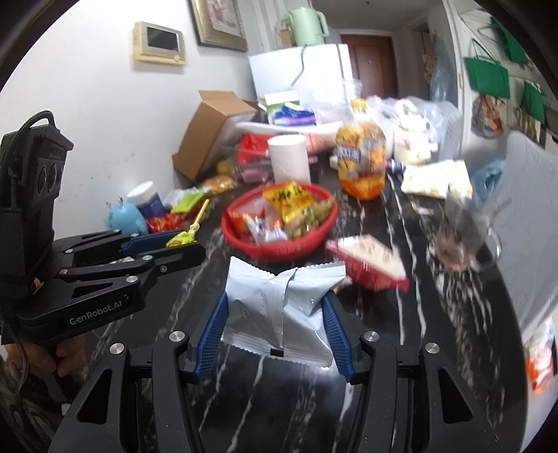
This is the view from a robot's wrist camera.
please estimate depth for the orange chip bag @ [289, 200]
(Unit: centimetres) Tell me briefly.
Answer: The depth of the orange chip bag @ [289, 200] is 33.6 centimeters.
Going by depth from the camera, is the red basket @ [279, 249] the nearer one relative to the surface at [225, 205]?
Answer: Yes
is the red-and-white snack packet @ [370, 262] further away than 45 centimeters from cam
Answer: No
how far away is the blue toy @ [125, 215] from the camera in this shot
(Unit: centimetres) Answer in a sentence.
Answer: The range from the camera to the blue toy @ [125, 215] is 36.3 centimeters.
Can you tell how far the dark marbled table @ [435, 330] is from the camera (centimetres)? Answer in a sentence.
Answer: The distance from the camera to the dark marbled table @ [435, 330] is 18.1 centimeters.
Need the closer of the white paper roll @ [290, 160] and the cardboard box @ [208, 132] to the camera. Answer in a sentence.
Answer: Out of the white paper roll @ [290, 160] and the cardboard box @ [208, 132], closest to the camera is the white paper roll.
Need to know the nearer one: the surface at [107, 315] or the surface at [233, 232]. Answer in a sentence.
Answer: The surface at [107, 315] and the surface at [233, 232] differ in depth, and the closer of them is the surface at [107, 315].
Give me the range from the camera to the white snack bag @ [279, 306]. (Unit: centimetres) Answer in a sentence.
Answer: Looking through the camera, the white snack bag @ [279, 306] is about 10.2 centimeters away.
